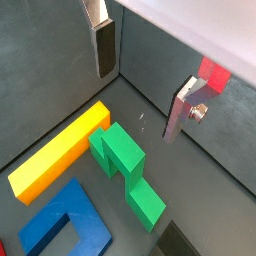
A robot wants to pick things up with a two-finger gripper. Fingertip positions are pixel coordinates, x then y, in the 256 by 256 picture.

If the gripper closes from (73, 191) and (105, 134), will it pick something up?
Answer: No

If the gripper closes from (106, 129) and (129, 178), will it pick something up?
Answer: No

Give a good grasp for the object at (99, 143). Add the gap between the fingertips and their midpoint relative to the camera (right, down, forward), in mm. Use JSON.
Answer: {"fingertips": [[108, 181], [140, 145]], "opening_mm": 67, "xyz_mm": [0, 38, 242]}

